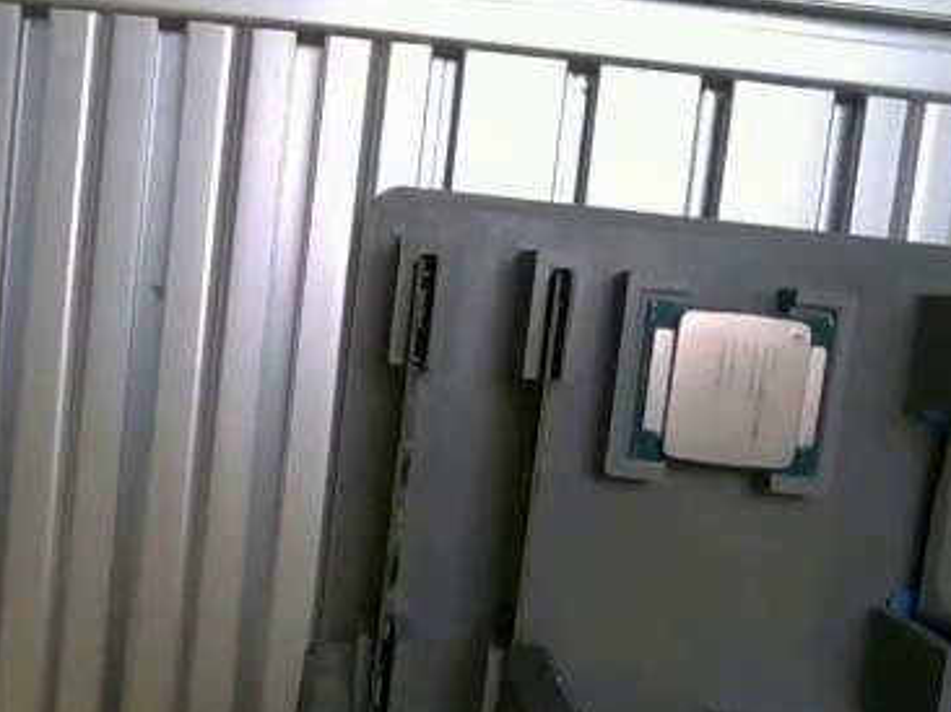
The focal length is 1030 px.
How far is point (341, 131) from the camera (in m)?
0.300
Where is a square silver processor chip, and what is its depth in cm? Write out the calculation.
Location: (741, 370)
Edge pixels: (729, 466), (747, 314)
Span in pixels = sqrt((747 - 729)^2 + (466 - 314)^2) = 153 px
True span ≈ 4.3 cm
Distance = focal length * true span / span in pixels = 1030 * 4.3 / 153 = 28.9 cm
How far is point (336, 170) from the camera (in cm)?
30.1
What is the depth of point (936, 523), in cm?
29.2
